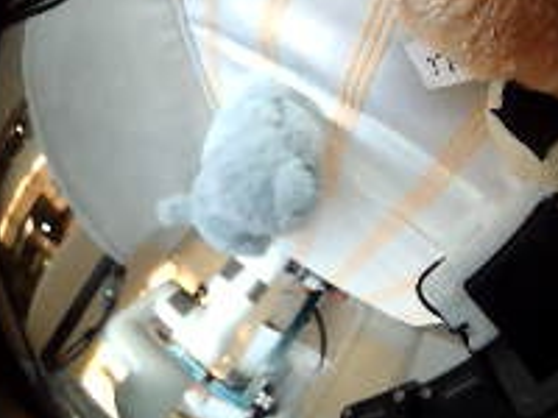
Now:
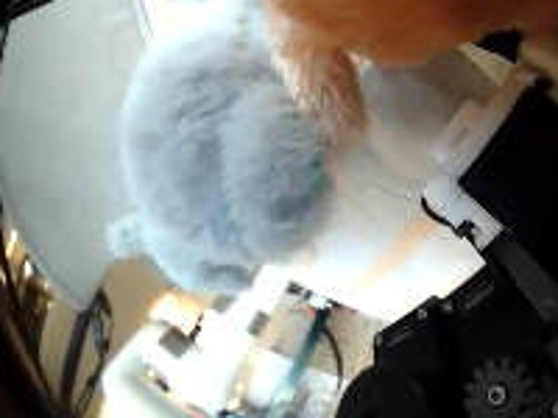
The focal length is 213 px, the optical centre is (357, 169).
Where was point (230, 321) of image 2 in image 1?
[233, 288]
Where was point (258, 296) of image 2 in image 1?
[261, 268]
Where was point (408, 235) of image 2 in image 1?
[378, 233]
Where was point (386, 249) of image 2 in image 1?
[363, 241]
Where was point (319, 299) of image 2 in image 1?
[313, 280]
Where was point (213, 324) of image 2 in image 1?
[219, 290]
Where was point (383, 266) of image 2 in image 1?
[361, 253]
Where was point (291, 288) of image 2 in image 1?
[290, 266]
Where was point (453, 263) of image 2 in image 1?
[410, 259]
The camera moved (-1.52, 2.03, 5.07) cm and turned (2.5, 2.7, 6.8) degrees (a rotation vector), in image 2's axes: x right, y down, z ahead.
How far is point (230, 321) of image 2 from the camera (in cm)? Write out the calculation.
Same point in image 1: (233, 288)
Lens distortion: too large to triangulate
Depth ~ 23.9 cm
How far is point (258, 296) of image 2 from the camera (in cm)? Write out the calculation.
Same point in image 1: (261, 268)
Lens distortion: too large to triangulate
Depth ~ 28.2 cm
